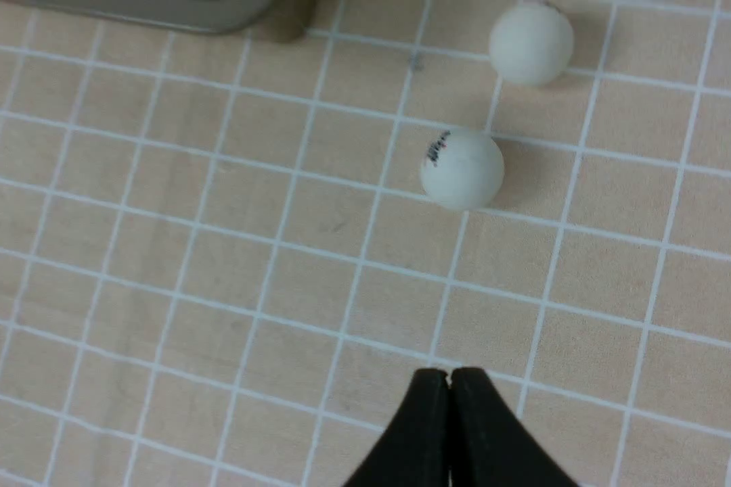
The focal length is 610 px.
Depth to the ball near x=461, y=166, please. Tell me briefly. Measured from the camera, the ball near x=461, y=166 is 277 millimetres away.
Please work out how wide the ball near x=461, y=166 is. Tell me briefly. Edge to edge, the ball near x=461, y=166 spans 39 millimetres.
